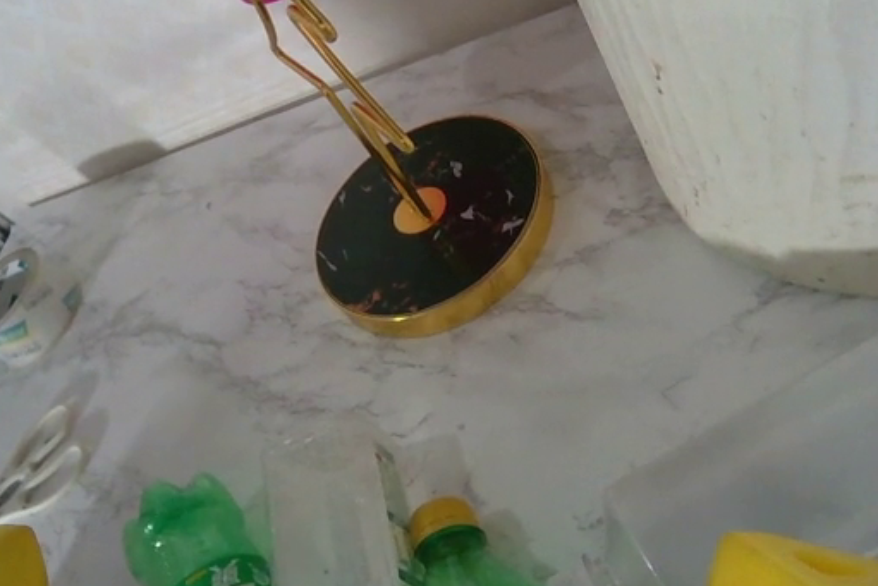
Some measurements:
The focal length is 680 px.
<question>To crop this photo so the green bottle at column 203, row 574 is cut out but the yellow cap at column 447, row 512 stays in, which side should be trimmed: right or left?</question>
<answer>Left.</answer>
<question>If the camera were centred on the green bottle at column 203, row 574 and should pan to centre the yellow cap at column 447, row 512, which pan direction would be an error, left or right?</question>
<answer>Left.</answer>
